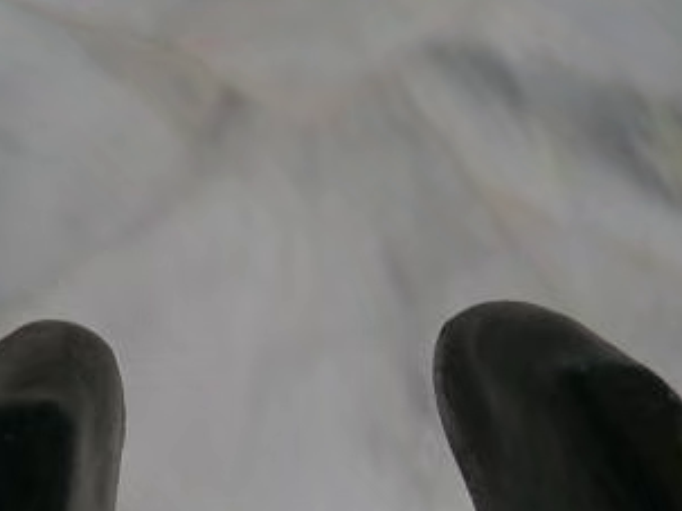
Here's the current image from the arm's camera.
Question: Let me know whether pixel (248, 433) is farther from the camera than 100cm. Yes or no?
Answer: no

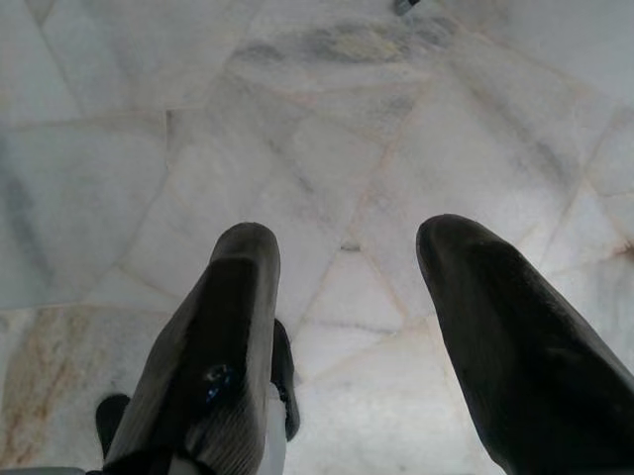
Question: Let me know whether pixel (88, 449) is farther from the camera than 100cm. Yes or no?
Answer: no

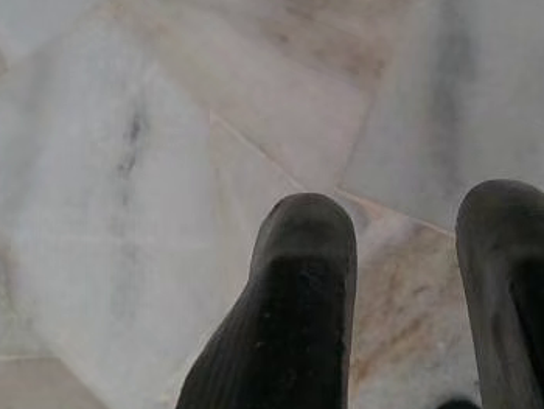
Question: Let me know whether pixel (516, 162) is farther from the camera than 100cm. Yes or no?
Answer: no

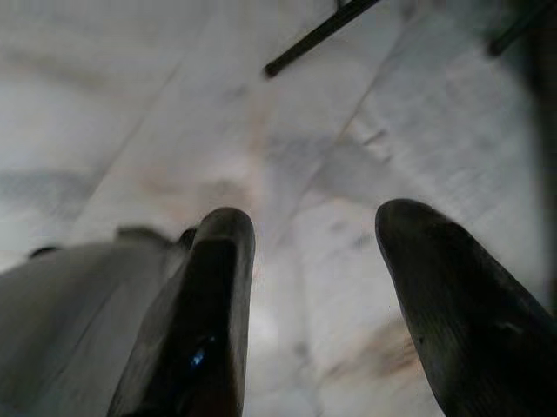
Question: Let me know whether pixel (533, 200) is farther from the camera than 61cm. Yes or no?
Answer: yes

